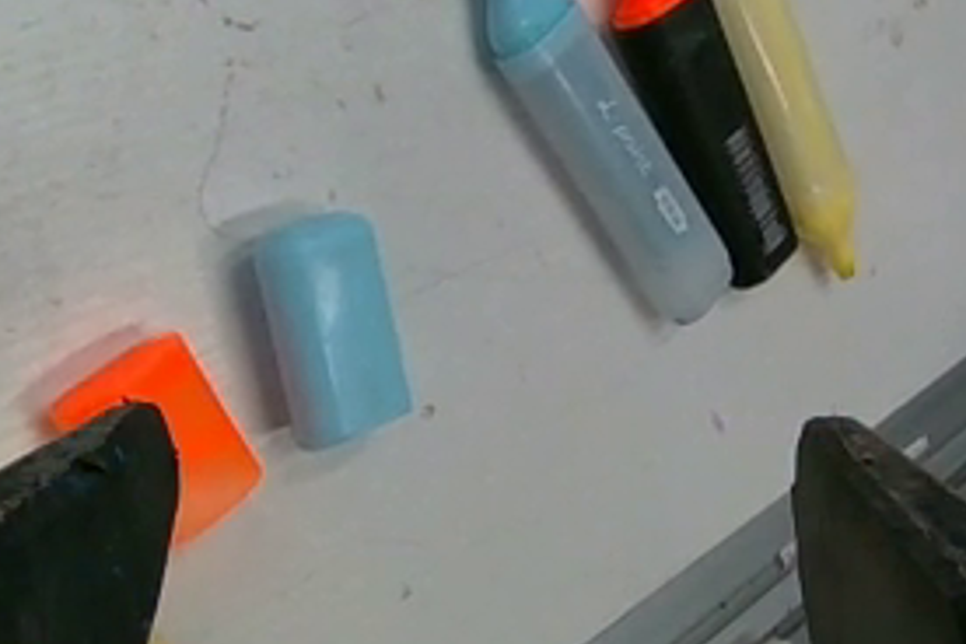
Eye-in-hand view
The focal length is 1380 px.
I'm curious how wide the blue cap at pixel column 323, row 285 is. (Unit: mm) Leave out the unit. 23
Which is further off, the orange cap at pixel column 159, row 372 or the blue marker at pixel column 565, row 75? blue marker
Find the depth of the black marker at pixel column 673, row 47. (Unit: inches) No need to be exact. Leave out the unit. 12
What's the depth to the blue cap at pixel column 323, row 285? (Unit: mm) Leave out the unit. 250
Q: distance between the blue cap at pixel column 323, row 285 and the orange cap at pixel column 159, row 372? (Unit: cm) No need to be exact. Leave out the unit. 3
